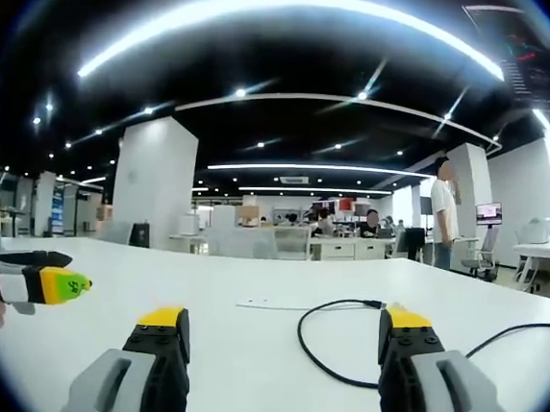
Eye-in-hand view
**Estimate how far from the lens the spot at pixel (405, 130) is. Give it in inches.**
Around 130 in.

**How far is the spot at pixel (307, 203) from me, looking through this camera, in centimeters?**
The depth is 531 cm.

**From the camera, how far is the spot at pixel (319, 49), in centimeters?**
About 186 cm.

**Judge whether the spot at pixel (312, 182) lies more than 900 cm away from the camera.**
no

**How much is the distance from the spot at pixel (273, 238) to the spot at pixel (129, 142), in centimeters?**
293 cm

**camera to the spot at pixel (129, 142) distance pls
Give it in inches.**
I'd estimate 100 in.

